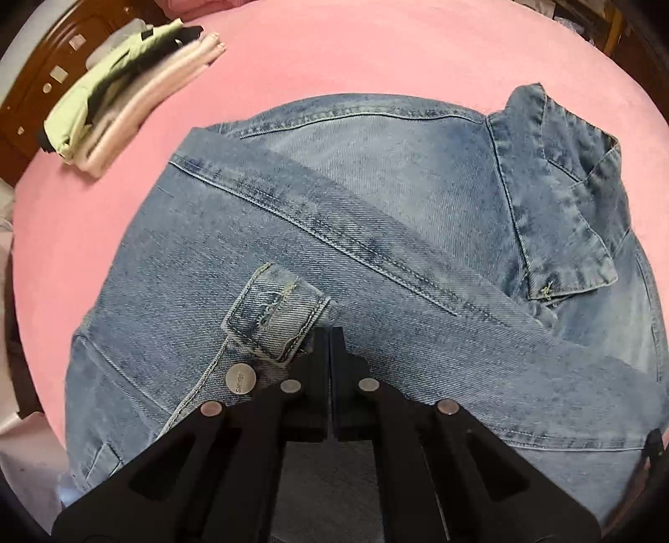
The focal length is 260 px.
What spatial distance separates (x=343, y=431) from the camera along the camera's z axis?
69mm

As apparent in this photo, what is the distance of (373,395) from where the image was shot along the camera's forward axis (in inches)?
3.01

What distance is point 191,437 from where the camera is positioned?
0.06 meters

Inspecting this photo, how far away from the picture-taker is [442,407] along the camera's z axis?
0.229ft

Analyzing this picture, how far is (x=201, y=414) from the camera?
2.53 inches

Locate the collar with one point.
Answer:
[560,217]

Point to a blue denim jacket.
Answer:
(376, 234)

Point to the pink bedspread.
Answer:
[318,54]

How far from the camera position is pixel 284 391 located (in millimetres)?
78

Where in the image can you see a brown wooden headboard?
(38, 79)

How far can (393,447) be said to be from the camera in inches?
2.14

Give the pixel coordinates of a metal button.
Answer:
(241, 379)
